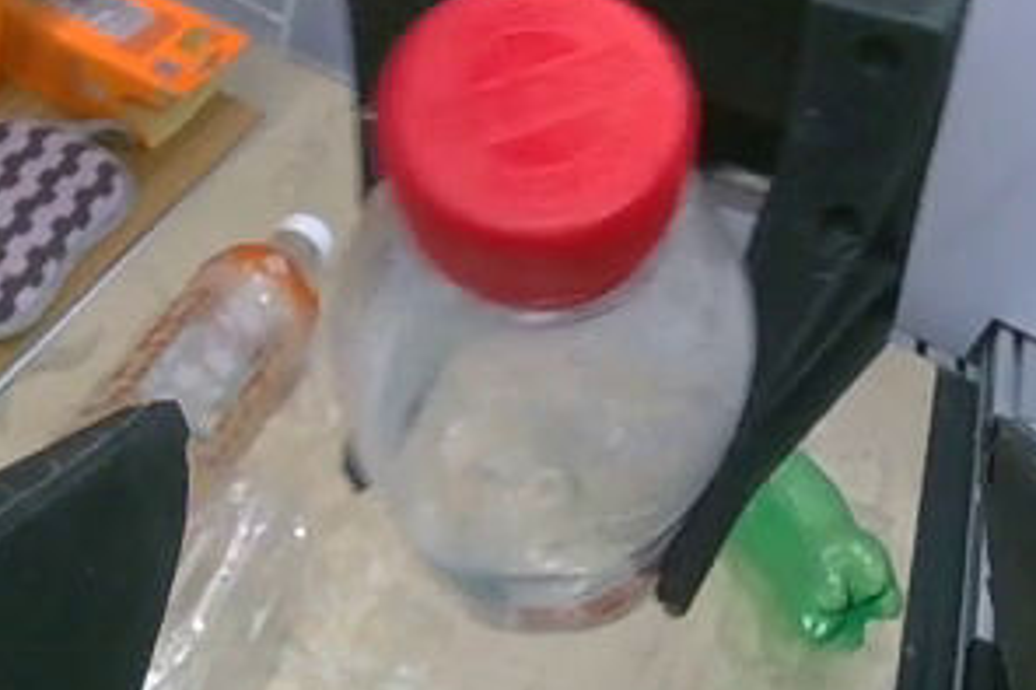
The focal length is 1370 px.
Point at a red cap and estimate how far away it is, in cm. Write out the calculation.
Pixel: (540, 106)
Edge pixels: (379, 141), (694, 141)
Span in the image = 694 - 379 = 315 px
Physical span ≈ 3.1 cm
Depth = focal length * physical span / span in the image = 1370 * 3.1 / 315 = 13.5 cm
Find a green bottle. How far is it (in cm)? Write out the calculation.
Pixel: (796, 551)
Edge pixels: (775, 605), (857, 523)
Span in the image = sqrt((857 - 775)^2 + (605 - 523)^2) = 116 px
Physical span ≈ 5.6 cm
Depth = focal length * physical span / span in the image = 1370 * 5.6 / 116 = 66.1 cm
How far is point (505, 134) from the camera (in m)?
0.135
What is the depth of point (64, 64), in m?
0.742
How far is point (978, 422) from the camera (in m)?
0.877
